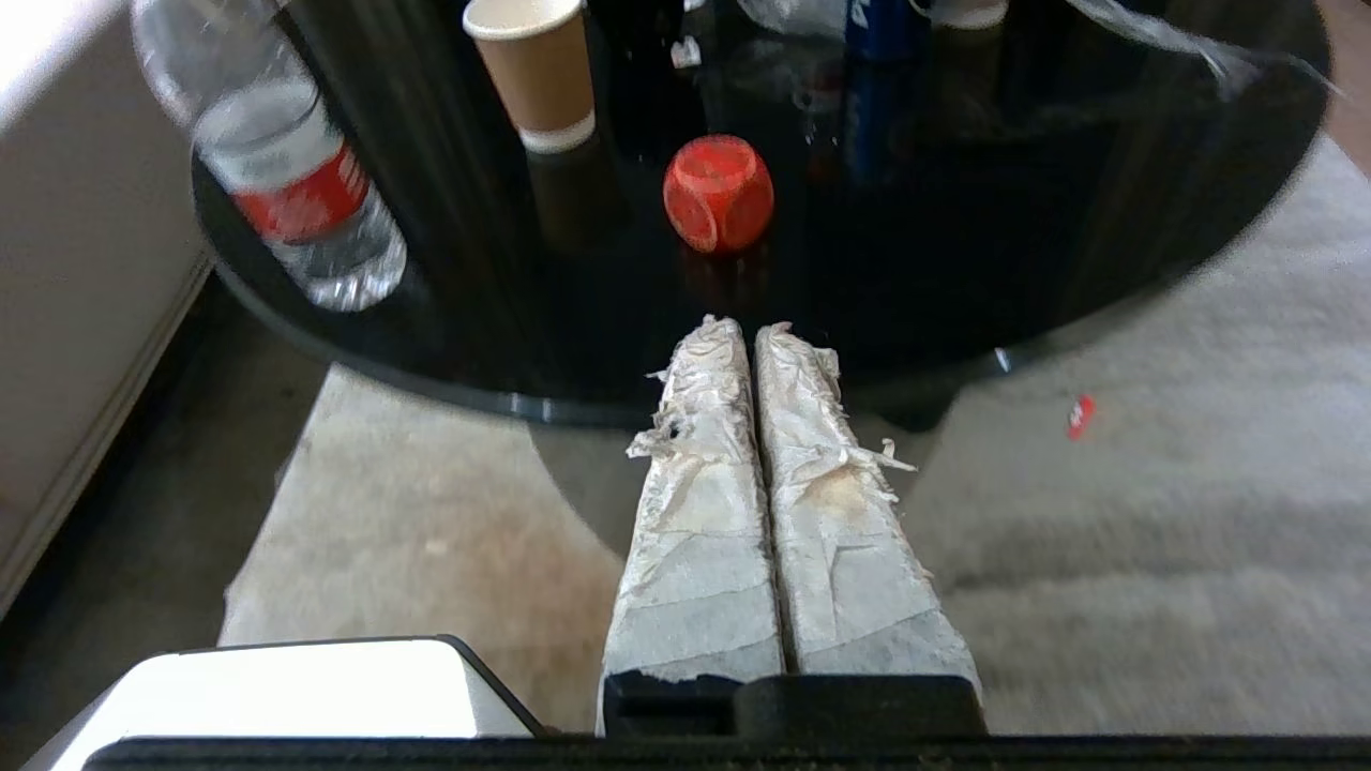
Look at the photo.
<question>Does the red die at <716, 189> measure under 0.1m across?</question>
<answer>yep</answer>
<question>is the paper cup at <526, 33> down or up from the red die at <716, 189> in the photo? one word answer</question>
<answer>up</answer>
